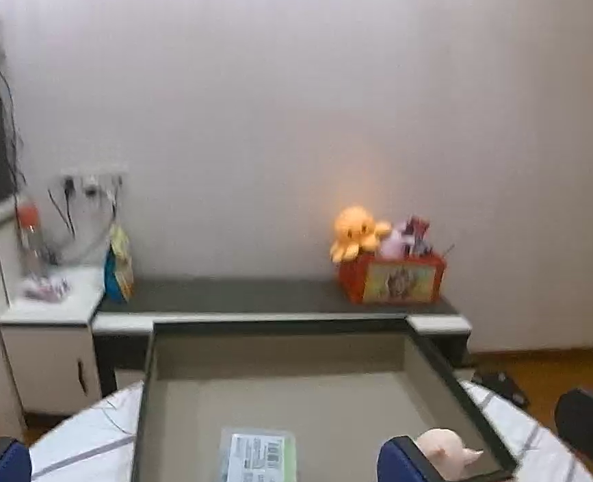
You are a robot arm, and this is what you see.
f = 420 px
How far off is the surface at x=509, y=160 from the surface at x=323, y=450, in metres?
1.559 metres
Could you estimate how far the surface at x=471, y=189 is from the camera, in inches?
60.2 inches
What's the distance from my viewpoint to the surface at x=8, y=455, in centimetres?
7.4 centimetres
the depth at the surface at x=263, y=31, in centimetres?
124.3 centimetres
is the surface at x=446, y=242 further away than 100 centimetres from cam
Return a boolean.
true
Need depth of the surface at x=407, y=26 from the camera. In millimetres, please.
1319 millimetres
